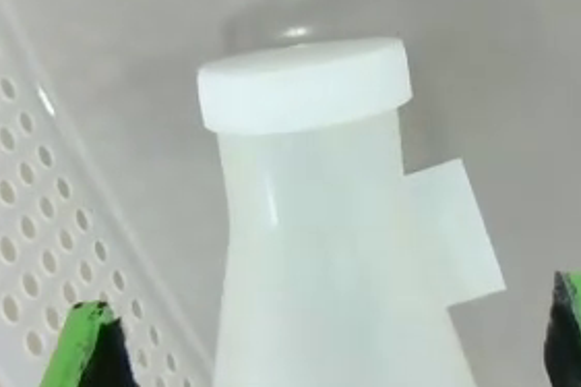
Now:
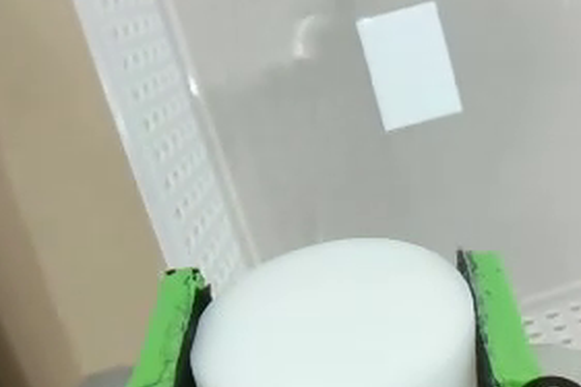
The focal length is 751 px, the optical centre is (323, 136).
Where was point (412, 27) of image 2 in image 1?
[429, 190]
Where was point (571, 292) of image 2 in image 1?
out of view
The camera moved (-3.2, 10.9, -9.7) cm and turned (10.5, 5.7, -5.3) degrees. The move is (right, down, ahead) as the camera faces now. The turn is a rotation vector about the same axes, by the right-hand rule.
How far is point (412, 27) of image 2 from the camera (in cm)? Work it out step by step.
In image 1: (429, 190)
Lens distortion: small
Without the rotation = (429, 190) rotated by (-10.5, -5.7, 5.3) degrees = (344, 337)
Disparity in y = 337 - 27 = 310 px
Pixels from centre = 337 - 136 = 201 px
Depth = (focal length * move down - pixels from centre * move ahead) / disparity = (751 * 10.9 - 201 * (-9.7)) / 310 = (8185.9 - (-1949.7)) / 310 = 10135.6 / 310 = 32.7 cm
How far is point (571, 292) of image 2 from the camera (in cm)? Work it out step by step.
In image 1: out of view, so can't triangulate
Depth: about 35.2 cm
